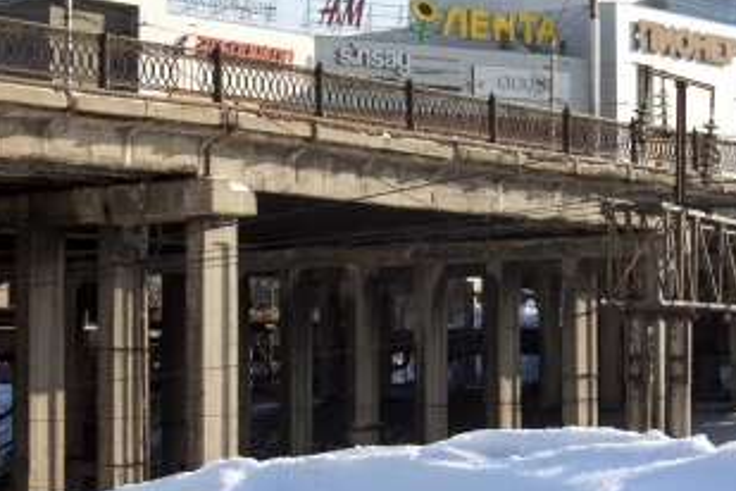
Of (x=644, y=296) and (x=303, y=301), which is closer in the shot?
(x=644, y=296)

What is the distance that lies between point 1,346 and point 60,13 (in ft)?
36.6

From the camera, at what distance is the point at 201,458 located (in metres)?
25.4

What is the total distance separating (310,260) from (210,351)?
17956 millimetres

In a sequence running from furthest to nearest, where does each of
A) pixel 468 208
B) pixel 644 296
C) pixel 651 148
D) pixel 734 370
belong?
pixel 734 370 > pixel 651 148 > pixel 468 208 > pixel 644 296

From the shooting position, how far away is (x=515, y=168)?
106ft

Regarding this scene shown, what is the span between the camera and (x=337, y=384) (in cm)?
6318

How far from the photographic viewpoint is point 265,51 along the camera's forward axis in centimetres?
6713

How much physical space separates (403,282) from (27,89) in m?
45.2

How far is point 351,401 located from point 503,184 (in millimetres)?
14754

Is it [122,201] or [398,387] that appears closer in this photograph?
[122,201]

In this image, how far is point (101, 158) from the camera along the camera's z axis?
952 inches

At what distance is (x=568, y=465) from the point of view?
10.6 meters

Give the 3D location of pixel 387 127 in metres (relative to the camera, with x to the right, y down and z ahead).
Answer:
(0.33, -2.07, 29.15)

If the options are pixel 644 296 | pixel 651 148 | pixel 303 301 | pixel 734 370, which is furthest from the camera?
pixel 734 370

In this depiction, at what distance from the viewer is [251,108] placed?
1028 inches

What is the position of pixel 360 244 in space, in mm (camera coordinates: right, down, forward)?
(-180, -31, 42076)

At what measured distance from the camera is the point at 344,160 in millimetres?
28448

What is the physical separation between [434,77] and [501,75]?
135 inches

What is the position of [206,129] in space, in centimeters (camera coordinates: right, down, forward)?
(-247, -176, 2537)

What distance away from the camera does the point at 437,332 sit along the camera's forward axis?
43.0m

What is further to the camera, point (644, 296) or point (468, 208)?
point (468, 208)

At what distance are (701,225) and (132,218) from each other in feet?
30.1
